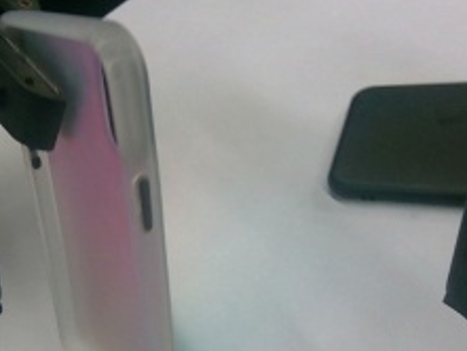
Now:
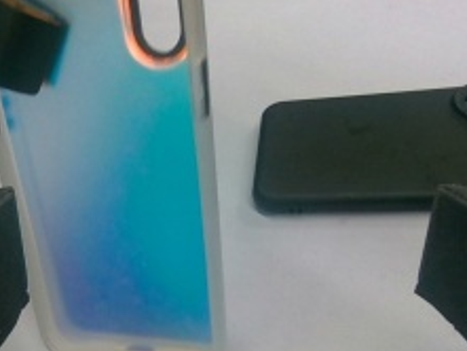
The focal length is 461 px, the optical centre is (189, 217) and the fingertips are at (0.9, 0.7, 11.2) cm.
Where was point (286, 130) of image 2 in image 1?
[373, 115]
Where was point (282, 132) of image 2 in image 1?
[368, 117]
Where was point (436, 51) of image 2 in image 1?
out of view
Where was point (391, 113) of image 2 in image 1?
out of view
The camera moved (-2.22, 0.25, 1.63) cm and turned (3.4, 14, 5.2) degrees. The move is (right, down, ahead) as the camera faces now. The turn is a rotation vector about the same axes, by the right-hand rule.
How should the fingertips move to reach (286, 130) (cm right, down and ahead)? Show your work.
Same point in image 1: (373, 115)
Lens distortion: small
Corrected for the turn = (373, 115) rotated by (-3.4, -14, -5.2) degrees = (243, 139)
Disparity in x = 243 - 286 = -43 px
Pixels from centre = 243 - 189 = 54 px
Depth = (focal length * move right - pixels from centre * move ahead) / disparity = (461 * (-2.22) - 54 * 1.63) / (-43) = (-1023.42 - 88.02) / (-43) = -1111.44 / (-43) = 25.8 cm
Right of the camera = (x - centre x) * depth / focal length = (286 - 189) * 25.8 / 461 = 5.4 cm
Down from the camera = (y - centre y) * depth / focal length = (130 - 217) * 25.8 / 461 = -4.9 cm
From the fingertips = (right, down, depth) - fingertips = (5.4, -4.9, 25.8) - (0.9, 0.7, 11.2) = (4.5, -5.6, 14.6) cm
Between the fingers? no
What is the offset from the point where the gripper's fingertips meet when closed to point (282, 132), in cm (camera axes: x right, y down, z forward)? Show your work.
Same point in image 1: (368, 117)
Lens distortion: small
Corrected for the turn = (368, 117) rotated by (-3.4, -14, -5.2) degrees = (239, 141)
Disparity in x = 239 - 282 = -43 px
Pixels from centre = 239 - 189 = 50 px
Depth = (focal length * move right - pixels from centre * move ahead) / disparity = (461 * (-2.22) - 50 * 1.63) / (-43) = (-1023.42 - 81.5) / (-43) = -1104.92 / (-43) = 25.7 cm
Right of the camera = (x - centre x) * depth / focal length = (282 - 189) * 25.7 / 461 = 5.2 cm
Down from the camera = (y - centre y) * depth / focal length = (132 - 217) * 25.7 / 461 = -4.7 cm
From the fingertips = (right, down, depth) - fingertips = (5.2, -4.7, 25.7) - (0.9, 0.7, 11.2) = (4.3, -5.4, 14.5) cm
Between the fingers? no
